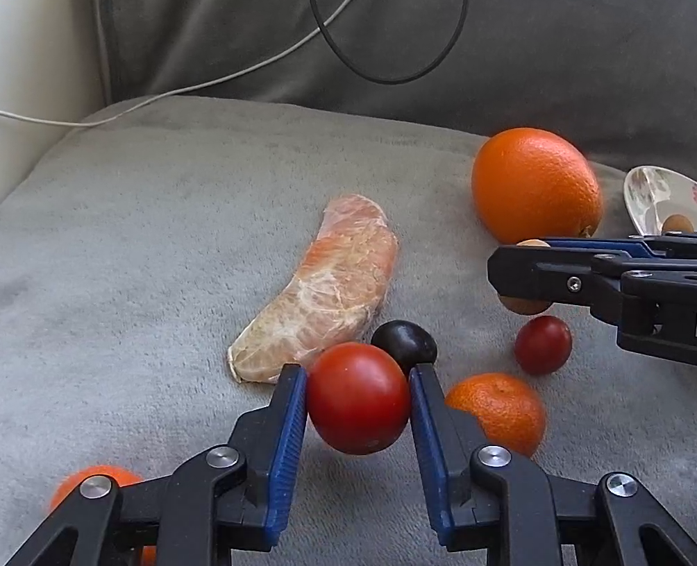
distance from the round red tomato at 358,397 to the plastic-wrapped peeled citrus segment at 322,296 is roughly 2 inches
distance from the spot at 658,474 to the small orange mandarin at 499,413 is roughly 4 inches
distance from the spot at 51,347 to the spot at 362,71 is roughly 10 inches
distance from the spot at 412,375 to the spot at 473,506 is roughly 2 inches
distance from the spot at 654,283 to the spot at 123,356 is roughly 7 inches
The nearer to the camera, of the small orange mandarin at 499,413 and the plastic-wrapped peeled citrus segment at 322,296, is the small orange mandarin.
